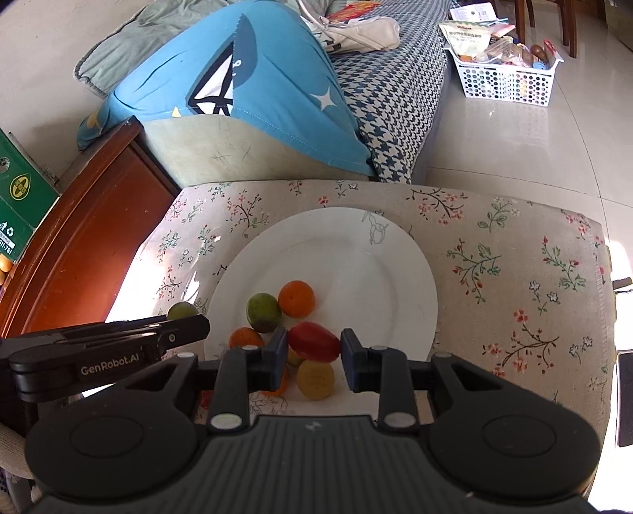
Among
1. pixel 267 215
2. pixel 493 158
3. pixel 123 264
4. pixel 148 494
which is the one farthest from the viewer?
pixel 493 158

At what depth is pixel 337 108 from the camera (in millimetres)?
267

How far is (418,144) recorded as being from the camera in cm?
51.8

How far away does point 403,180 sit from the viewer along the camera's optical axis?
1.255 feet

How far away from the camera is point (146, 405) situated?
0.183ft

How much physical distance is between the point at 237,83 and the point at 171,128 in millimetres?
156

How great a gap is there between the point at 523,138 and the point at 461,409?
3.239ft

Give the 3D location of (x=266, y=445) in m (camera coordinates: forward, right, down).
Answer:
(0.049, -0.009, 0.035)

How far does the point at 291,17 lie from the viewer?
0.192 metres

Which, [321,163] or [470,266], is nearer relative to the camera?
[470,266]

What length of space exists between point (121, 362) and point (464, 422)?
0.469ft

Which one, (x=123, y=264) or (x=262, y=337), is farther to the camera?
(x=123, y=264)

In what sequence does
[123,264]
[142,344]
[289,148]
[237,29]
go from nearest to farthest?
[142,344] → [237,29] → [289,148] → [123,264]

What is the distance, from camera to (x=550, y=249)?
7.33 inches

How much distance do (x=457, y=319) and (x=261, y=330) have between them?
0.153 metres

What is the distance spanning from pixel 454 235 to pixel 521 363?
4.71 inches

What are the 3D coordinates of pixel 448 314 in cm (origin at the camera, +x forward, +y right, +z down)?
(20.1, 10.1, 3.6)

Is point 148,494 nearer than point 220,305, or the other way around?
point 148,494

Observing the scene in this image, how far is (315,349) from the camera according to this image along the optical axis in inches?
5.22

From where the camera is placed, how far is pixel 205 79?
0.248 metres

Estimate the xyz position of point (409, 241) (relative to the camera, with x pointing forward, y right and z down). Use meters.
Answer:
(0.226, 0.077, -0.020)

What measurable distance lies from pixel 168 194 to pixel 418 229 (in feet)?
1.329

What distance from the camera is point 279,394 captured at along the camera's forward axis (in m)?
0.206
